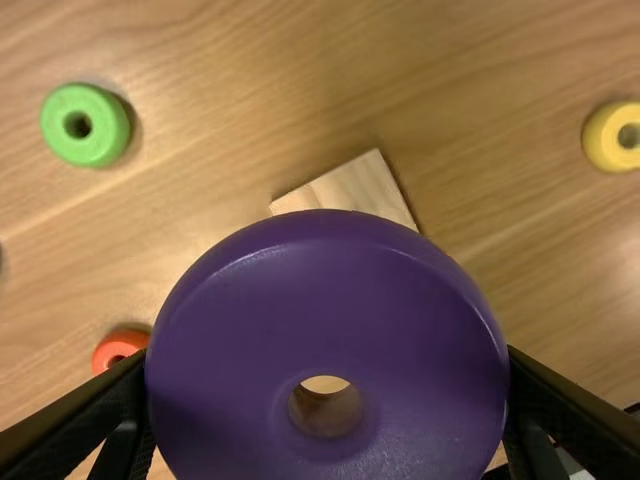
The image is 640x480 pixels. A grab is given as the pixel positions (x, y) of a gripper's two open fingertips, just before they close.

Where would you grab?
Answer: [[87, 182], [99, 71]]

